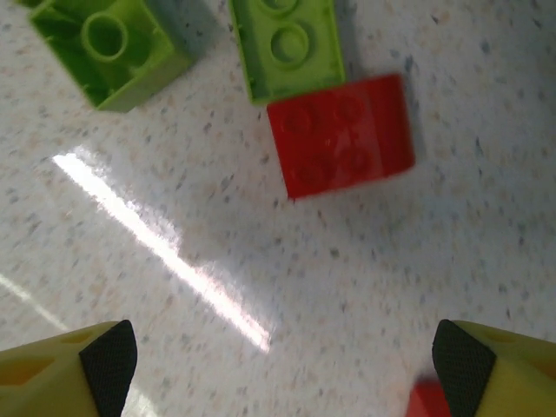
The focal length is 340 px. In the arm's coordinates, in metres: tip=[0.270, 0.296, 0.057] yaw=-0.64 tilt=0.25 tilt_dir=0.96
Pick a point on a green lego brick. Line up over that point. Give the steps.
Green lego brick: pixel (288, 43)
Spot straight below the gripper: (284, 272)
Offset right in the image ~ 0.002 m
Offset up in the image ~ 0.084 m
Image right, in the arm's axes = (cos(yaw), sin(yaw)) = (cos(-0.64), sin(-0.64)) = (0.802, -0.597)
Image up, in the arm's axes = (-sin(yaw), cos(yaw)) = (0.597, 0.802)
Move = offset right * image right + offset up * image up = 0.002 * (0.802, -0.597) + 0.084 * (0.597, 0.802) = (0.052, 0.066) m
New position = tip + move = (0.270, 0.296) + (0.052, 0.066) = (0.322, 0.362) m
Length of the move = sqrt(0.052**2 + 0.066**2) = 0.084 m
Already lined up (within 0.02 m)? 0.084 >= 0.02, so no
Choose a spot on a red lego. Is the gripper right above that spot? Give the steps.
Red lego: pixel (342, 136)
Spot straight below the gripper: (284, 272)
Offset right in the image ~ 0.019 m
Offset up in the image ~ 0.054 m
Image right, in the arm's axes = (cos(yaw), sin(yaw)) = (cos(-0.64), sin(-0.64)) = (0.802, -0.597)
Image up, in the arm's axes = (-sin(yaw), cos(yaw)) = (0.597, 0.802)
Move = offset right * image right + offset up * image up = 0.019 * (0.802, -0.597) + 0.054 * (0.597, 0.802) = (0.047, 0.032) m
New position = tip + move = (0.270, 0.296) + (0.047, 0.032) = (0.317, 0.328) m
Length of the move = sqrt(0.047**2 + 0.032**2) = 0.057 m
Lined up (within 0.02 m)? 0.057 >= 0.02, so no
